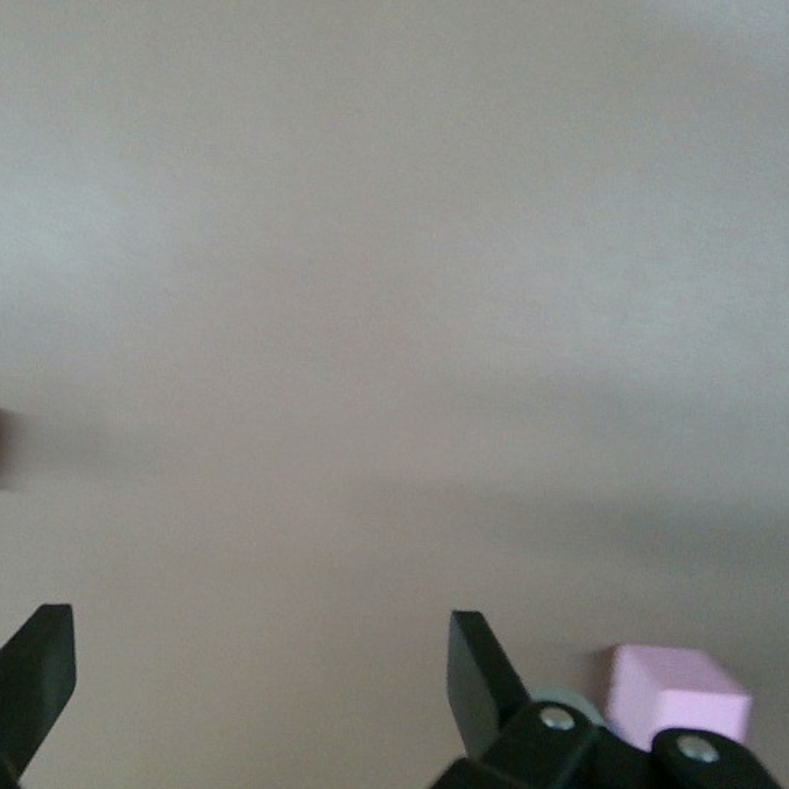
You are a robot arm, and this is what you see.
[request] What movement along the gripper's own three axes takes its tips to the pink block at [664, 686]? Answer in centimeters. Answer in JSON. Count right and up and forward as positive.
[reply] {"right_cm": 25.4, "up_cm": -15.2, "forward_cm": 24.9}
